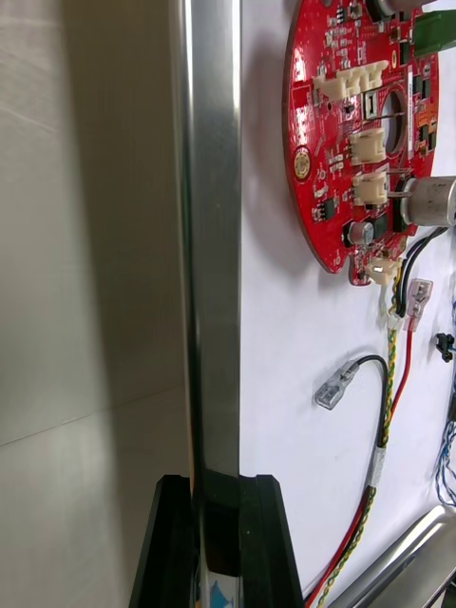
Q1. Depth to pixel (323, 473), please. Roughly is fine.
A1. 19 cm

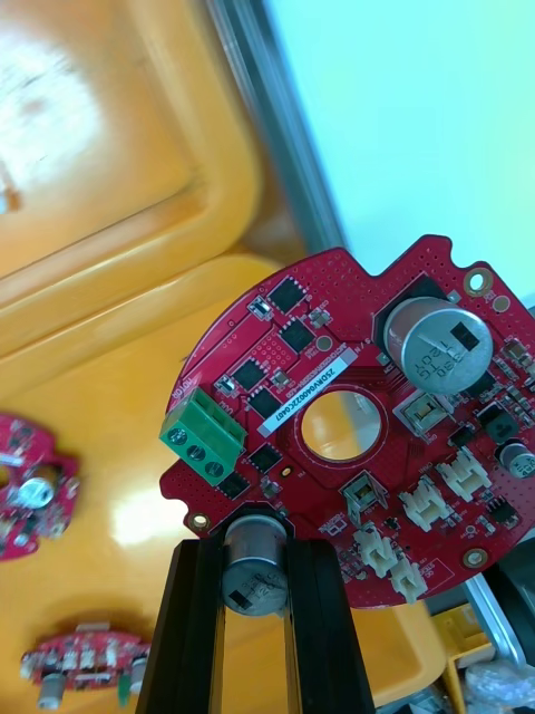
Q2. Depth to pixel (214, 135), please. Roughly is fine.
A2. 13 cm

